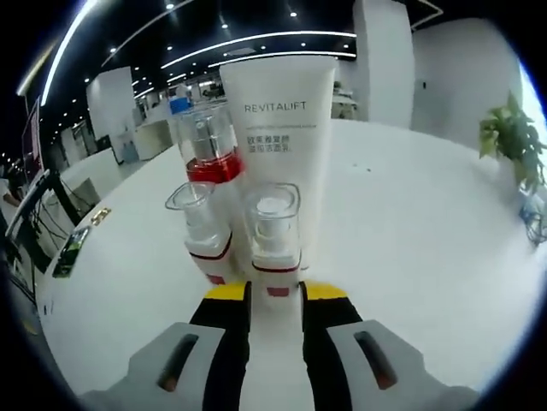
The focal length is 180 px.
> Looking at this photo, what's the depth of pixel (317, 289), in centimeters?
approx. 8.8 cm
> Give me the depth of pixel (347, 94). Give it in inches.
approx. 148.3 in
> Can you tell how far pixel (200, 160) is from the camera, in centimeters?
approx. 10.5 cm
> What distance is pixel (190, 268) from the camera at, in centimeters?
approx. 18.8 cm
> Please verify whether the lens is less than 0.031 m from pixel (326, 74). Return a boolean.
false
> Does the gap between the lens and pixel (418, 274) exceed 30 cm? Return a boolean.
false
